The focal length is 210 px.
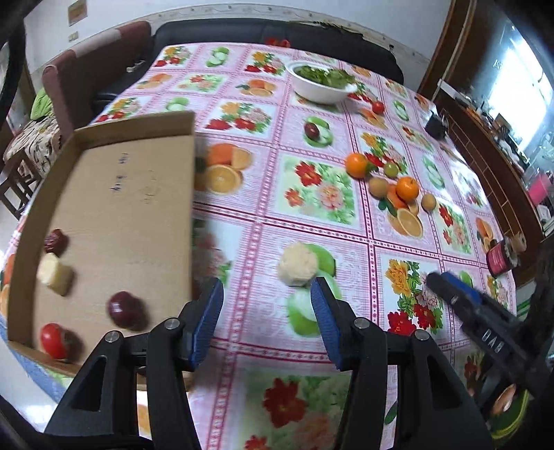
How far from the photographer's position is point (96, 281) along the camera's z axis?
5.69 inches

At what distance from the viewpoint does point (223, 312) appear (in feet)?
0.53

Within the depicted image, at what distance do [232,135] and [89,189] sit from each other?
0.21 meters

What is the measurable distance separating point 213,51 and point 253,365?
2.044 ft

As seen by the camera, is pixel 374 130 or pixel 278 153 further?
pixel 374 130

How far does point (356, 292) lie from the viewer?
0.599 feet

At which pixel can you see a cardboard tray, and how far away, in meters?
[114, 207], 0.188 meters

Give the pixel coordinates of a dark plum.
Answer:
[124,309]

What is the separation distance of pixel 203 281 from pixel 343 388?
0.499 feet

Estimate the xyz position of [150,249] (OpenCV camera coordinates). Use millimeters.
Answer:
(-105, 20, 172)

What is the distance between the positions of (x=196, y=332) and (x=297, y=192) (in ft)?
0.63

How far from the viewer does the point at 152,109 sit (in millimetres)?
299

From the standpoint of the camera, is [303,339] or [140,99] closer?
[303,339]

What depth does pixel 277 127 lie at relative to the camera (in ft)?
0.99

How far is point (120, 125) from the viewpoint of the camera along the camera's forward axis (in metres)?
0.23

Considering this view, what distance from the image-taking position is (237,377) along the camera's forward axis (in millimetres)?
133

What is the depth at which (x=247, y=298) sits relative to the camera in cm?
17.0

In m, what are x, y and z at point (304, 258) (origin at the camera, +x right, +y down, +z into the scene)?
(0.029, 0.024, 0.162)

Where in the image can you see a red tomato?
(51,340)

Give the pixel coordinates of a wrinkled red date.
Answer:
(55, 241)

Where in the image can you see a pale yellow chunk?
(54, 276)

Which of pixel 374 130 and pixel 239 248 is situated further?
pixel 374 130
